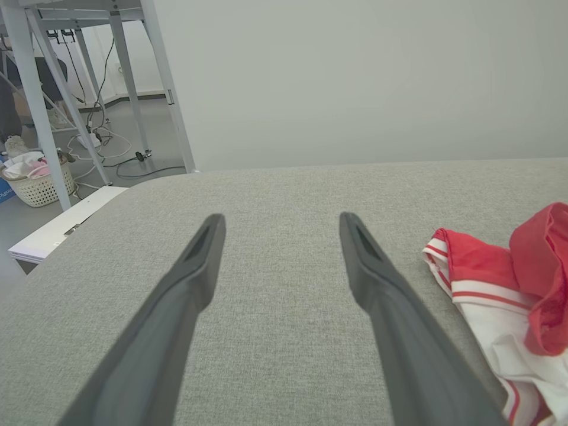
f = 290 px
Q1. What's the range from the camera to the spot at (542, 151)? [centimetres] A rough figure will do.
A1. about 64 centimetres

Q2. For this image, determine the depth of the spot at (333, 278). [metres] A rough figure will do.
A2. about 0.27 metres

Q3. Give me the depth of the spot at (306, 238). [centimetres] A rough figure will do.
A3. about 31 centimetres

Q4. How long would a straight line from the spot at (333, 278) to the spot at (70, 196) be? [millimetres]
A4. about 1448 millimetres

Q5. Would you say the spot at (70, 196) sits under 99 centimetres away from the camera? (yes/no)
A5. no

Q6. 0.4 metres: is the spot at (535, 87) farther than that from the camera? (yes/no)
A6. yes

